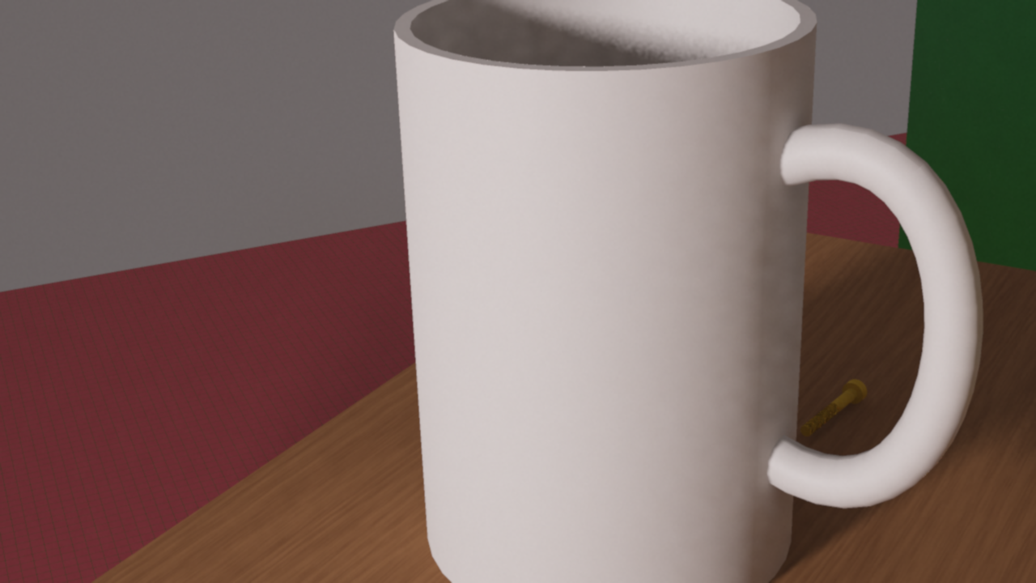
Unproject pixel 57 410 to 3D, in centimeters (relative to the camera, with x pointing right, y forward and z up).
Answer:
(-125.5, 392.1, -32.6)

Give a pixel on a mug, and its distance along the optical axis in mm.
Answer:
(641,287), 251 mm

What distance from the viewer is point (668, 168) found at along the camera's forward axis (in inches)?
9.59

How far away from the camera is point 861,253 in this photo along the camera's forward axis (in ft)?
1.494

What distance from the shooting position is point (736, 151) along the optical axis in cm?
24.8

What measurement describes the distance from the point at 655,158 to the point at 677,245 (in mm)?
17

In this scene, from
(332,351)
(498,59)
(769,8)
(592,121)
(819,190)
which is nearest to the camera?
(592,121)

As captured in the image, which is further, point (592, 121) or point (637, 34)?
point (637, 34)

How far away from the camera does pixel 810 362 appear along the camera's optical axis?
1.266 ft

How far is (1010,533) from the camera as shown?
12.11 inches

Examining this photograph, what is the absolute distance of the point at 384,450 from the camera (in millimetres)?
349

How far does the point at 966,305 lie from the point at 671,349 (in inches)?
2.02

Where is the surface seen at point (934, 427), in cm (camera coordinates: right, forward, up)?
(7.5, 25.8, -2.4)

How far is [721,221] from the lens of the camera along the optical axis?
251mm

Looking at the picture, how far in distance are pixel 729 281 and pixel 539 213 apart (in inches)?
1.46

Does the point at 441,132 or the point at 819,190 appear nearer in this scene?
the point at 441,132

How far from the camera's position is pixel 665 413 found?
0.262 metres

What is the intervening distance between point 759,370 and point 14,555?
3281 mm
